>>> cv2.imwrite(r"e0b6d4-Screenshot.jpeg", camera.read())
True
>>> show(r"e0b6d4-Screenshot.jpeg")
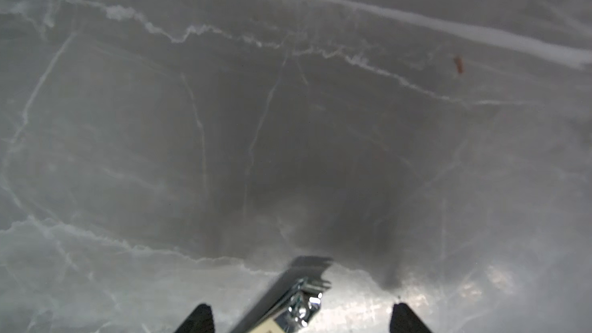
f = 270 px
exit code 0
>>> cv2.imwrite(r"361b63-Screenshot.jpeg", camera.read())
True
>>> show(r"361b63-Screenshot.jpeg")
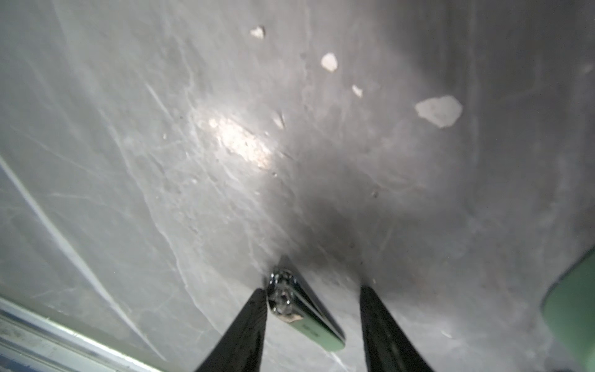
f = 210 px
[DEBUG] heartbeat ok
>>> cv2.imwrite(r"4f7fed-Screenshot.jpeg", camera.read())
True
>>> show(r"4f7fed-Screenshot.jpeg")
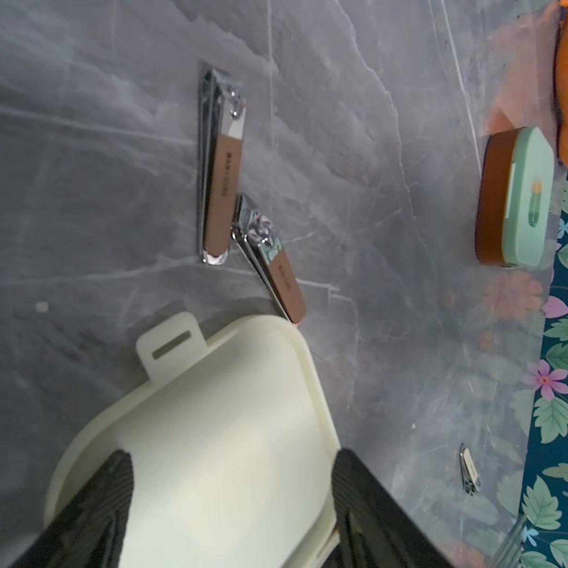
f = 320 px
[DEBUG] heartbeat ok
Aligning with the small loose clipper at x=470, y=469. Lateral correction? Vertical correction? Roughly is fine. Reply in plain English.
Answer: Lining the jaws up with the small loose clipper at x=470, y=469 requires a translation of 23 cm right and 21 cm down.
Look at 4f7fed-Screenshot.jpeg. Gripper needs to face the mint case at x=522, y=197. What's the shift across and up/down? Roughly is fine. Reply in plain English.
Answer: The horizontal and vertical correction to target the mint case at x=522, y=197 is 24 cm right and 3 cm up.
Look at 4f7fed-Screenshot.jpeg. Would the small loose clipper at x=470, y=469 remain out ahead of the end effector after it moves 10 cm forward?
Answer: Yes.
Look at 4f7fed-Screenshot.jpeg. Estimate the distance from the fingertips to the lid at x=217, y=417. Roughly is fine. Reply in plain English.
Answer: The straight-line distance between the gripper tips and the lid at x=217, y=417 is 3 cm.
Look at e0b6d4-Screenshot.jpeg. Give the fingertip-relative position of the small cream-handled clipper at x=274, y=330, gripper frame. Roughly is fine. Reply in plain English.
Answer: For the jaws to reach the small cream-handled clipper at x=274, y=330, they need to travel 1 cm left, 2 cm down and 1 cm forward.
